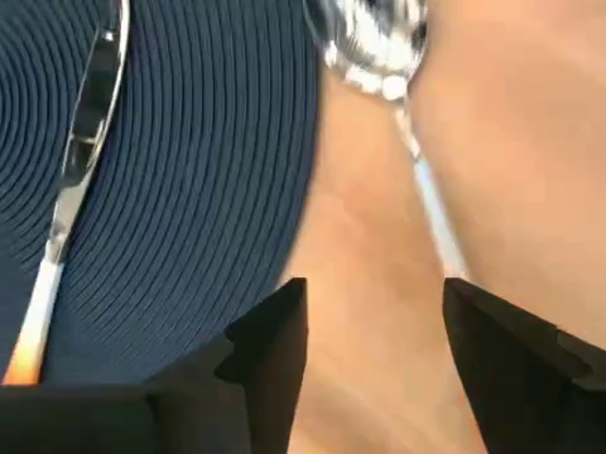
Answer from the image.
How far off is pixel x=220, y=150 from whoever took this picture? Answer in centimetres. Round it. 18 cm.
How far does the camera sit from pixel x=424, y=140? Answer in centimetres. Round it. 15 cm.
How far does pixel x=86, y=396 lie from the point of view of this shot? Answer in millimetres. 37 mm.
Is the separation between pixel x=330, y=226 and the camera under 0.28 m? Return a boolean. True
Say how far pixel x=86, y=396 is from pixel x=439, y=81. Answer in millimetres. 152 mm.
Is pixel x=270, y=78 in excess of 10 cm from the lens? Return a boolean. True
